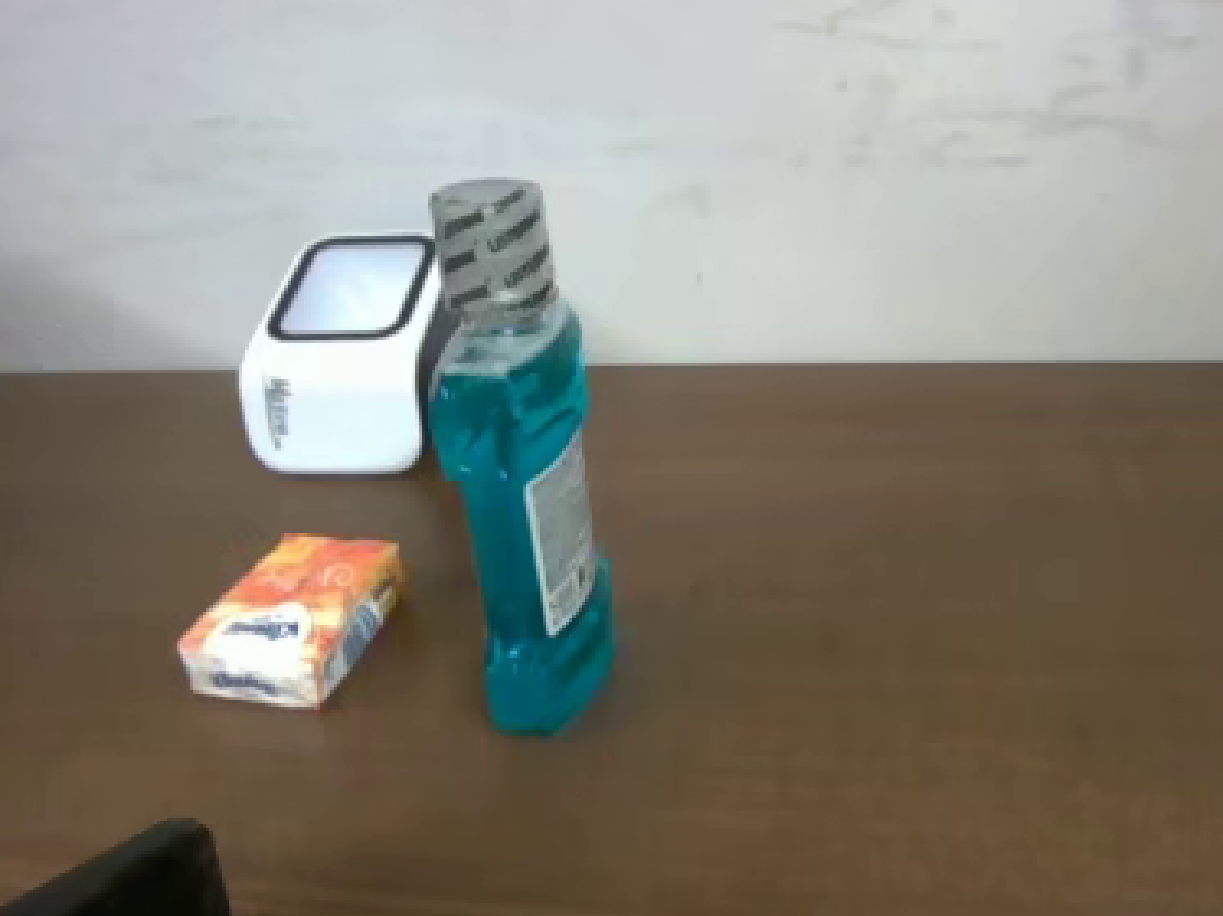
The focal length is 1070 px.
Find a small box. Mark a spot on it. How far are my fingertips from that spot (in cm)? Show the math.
Where the fingertips would meet: at (730, 880), depth ≈ 9.5 cm
Small box: at (273, 642), depth ≈ 37.6 cm
Forward = object depth − fingertip depth = 37.6 − 9.5 = 28.1 cm
Right of the fingertips ≈ -16.3 cm
Down from the fingertips ≈ 1.9 cm
Total distance = √(forward² + right² + down²) = √(28.1² + (-16.3)² + 1.9²) = 32.5 cm
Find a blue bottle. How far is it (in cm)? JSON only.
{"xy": [515, 394], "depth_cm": 29.8}
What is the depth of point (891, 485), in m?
0.499
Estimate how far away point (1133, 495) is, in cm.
47.9
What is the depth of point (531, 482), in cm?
31.2
